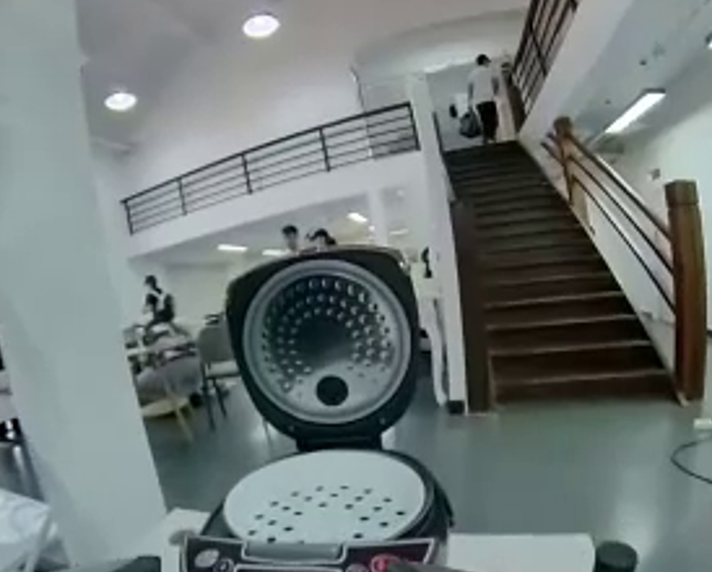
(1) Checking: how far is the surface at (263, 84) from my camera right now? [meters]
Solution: Around 6.038 meters.
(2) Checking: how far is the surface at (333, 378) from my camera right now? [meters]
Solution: Around 0.537 meters.
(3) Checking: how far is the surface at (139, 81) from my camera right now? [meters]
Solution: Around 5.939 meters.
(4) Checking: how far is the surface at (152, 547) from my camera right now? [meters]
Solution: Around 0.538 meters.
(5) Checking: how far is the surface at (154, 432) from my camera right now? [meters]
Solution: Around 2.644 meters.
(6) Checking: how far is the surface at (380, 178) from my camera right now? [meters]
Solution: Around 5.927 meters.
